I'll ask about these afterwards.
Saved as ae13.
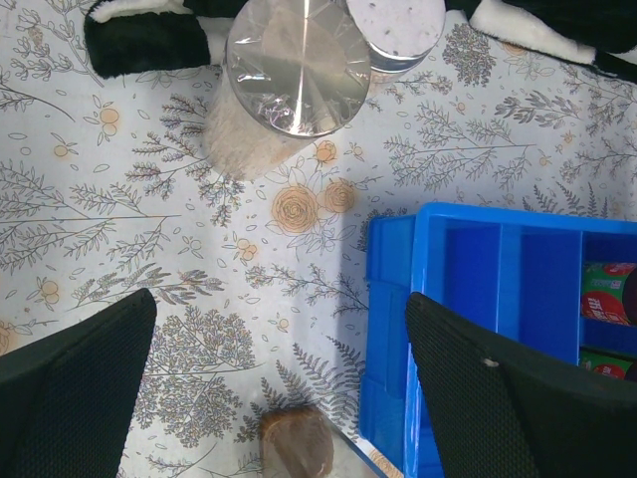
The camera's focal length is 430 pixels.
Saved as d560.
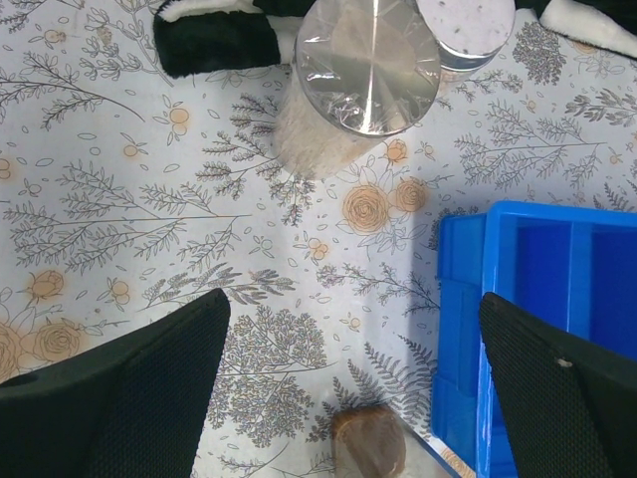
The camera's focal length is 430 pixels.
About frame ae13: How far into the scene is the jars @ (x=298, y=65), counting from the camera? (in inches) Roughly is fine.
about 8 inches
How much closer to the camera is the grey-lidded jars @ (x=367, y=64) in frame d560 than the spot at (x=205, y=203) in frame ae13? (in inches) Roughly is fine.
5 inches
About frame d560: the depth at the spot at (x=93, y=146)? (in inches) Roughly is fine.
about 12 inches
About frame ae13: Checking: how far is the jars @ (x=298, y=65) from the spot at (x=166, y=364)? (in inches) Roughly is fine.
about 9 inches
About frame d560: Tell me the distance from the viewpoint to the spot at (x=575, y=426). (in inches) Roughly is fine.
about 3 inches
